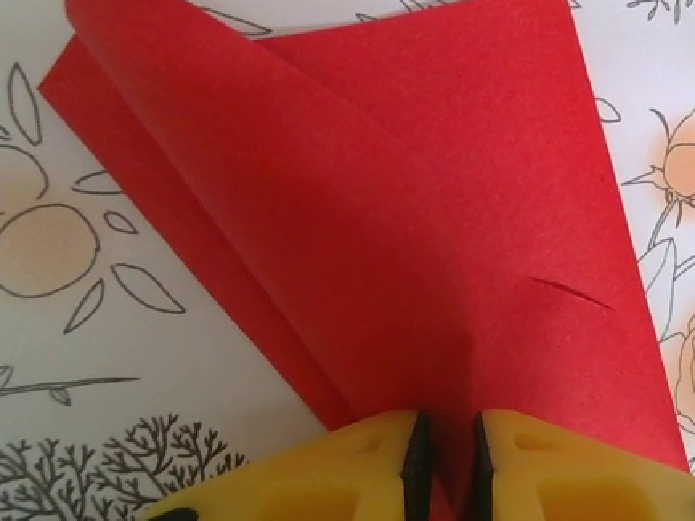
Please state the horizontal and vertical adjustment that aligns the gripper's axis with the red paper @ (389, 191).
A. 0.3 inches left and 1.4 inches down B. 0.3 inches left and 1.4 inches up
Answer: B
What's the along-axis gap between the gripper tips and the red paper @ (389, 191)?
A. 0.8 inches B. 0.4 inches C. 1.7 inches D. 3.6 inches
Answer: B
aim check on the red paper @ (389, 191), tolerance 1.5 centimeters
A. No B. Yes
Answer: A
